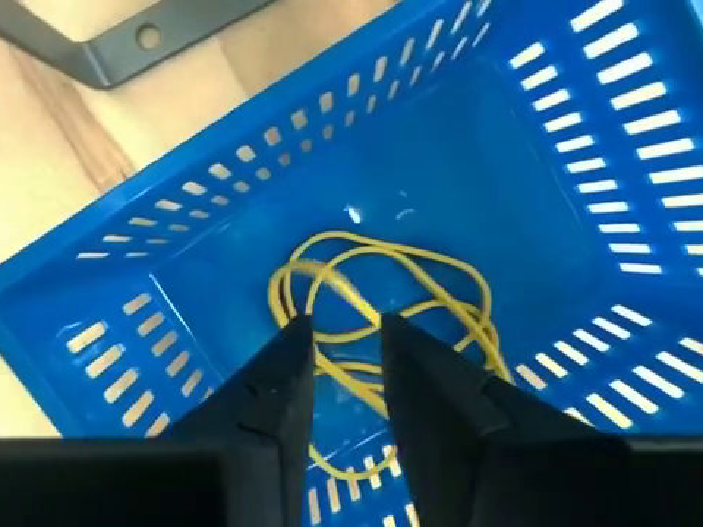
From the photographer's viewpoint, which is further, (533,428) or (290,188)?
(290,188)

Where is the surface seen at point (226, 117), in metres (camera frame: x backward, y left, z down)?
(-0.088, 0.024, -0.028)

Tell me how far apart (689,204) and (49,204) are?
0.579 ft

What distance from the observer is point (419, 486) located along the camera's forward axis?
0.274 ft

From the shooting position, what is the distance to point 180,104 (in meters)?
0.141

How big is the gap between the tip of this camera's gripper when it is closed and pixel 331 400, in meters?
0.054

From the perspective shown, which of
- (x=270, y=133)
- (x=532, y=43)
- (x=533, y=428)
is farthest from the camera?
(x=532, y=43)

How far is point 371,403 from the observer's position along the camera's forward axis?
0.499 ft

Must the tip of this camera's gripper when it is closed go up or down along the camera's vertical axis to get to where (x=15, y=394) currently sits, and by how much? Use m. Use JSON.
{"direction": "down", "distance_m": 0.026}

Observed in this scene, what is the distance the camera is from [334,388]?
156 millimetres

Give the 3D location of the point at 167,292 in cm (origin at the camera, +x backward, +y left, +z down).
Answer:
(-14.4, 5.7, 0.9)

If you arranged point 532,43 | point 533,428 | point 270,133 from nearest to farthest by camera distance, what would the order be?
point 533,428 → point 270,133 → point 532,43

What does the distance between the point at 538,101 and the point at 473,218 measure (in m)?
0.038

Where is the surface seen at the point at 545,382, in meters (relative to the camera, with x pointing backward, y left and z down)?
(-0.144, -0.056, 0.035)

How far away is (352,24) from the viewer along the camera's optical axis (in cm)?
14.2

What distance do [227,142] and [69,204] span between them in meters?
0.082

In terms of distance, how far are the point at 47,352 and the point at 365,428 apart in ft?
0.327

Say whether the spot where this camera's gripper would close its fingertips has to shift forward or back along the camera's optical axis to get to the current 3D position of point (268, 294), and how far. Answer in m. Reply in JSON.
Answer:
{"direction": "forward", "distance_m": 0.038}

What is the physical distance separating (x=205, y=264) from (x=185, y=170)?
5.9 centimetres

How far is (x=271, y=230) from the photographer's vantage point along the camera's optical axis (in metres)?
0.146

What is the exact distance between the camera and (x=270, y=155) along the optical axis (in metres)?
0.118

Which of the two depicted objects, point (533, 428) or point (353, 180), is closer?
point (533, 428)

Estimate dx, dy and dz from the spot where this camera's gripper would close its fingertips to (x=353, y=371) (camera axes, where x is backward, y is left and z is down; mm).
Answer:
(-45, 1, 17)

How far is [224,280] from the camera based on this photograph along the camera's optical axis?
146 mm

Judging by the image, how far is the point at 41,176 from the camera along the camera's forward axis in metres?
0.139

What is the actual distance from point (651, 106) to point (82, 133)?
15.2 centimetres

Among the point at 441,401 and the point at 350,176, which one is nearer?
the point at 441,401
